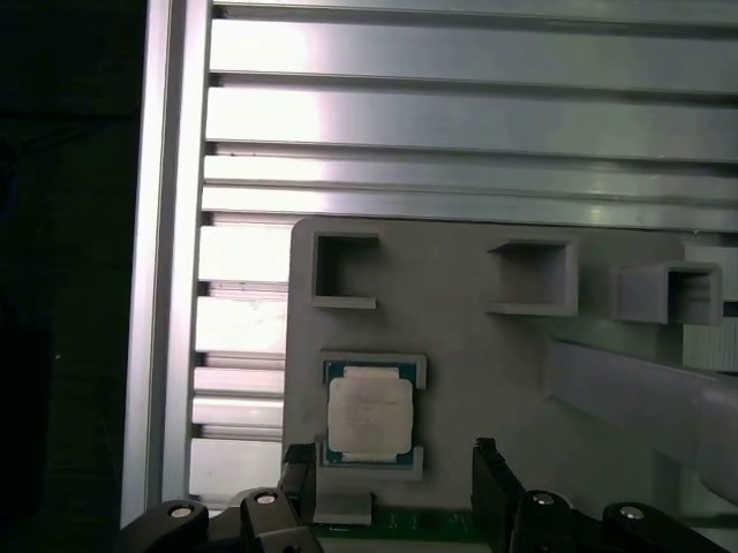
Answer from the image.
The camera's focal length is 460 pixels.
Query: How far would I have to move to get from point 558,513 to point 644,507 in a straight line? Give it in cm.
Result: about 2.2 cm
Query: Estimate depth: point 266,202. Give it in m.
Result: about 0.260 m
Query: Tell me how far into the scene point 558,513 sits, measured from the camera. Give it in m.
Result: about 0.102 m
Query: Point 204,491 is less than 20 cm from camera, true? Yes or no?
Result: no
